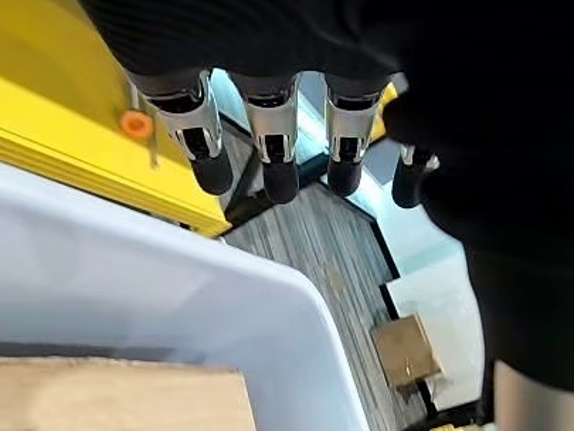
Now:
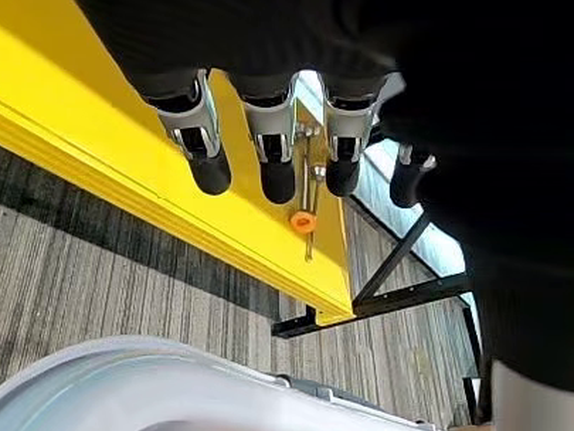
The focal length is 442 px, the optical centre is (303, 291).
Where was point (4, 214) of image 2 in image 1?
out of view
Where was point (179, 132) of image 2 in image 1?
on the gripper
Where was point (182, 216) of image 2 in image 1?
out of view
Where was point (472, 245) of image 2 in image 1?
on the gripper
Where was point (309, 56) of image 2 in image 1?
on the gripper
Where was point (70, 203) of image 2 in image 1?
out of view
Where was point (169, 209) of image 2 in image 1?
out of view
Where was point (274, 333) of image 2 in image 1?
hidden
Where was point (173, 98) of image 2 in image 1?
on the gripper
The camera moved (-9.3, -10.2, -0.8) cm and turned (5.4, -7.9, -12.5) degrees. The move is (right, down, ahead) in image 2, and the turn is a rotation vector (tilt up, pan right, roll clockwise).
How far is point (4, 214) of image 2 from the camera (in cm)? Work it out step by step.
Match in image 1: out of view, so can't triangulate
Estimated depth: about 52.9 cm
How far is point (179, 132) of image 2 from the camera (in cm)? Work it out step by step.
Match in image 1: it moves with the camera, so can't triangulate
Estimated depth: about 14.6 cm
